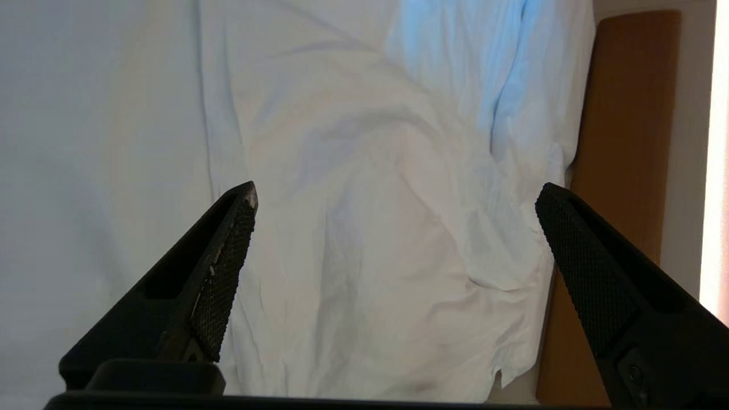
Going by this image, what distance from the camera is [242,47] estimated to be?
0.240m

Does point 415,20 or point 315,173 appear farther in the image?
point 415,20

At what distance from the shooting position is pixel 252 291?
0.293 metres

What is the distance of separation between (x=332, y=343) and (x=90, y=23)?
1.055ft

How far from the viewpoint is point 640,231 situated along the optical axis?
4.207 feet

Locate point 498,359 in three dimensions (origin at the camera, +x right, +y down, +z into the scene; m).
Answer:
(0.282, 0.320, 0.795)

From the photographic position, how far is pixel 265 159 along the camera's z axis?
0.270 metres

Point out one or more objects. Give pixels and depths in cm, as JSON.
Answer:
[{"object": "headboard", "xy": [621, 143], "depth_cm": 140.1}]

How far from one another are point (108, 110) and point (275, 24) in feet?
0.427

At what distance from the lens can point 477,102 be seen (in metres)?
0.653

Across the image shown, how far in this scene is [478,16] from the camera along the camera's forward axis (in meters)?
0.624

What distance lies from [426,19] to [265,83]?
30.2 cm

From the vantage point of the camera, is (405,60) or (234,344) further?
(405,60)

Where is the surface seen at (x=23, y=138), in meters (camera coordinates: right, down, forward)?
(-0.148, -0.031, 0.159)

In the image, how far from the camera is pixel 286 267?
31.4 centimetres

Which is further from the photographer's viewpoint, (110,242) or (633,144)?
(633,144)

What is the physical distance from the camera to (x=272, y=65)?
0.264 m

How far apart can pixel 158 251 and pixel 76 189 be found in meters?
0.059
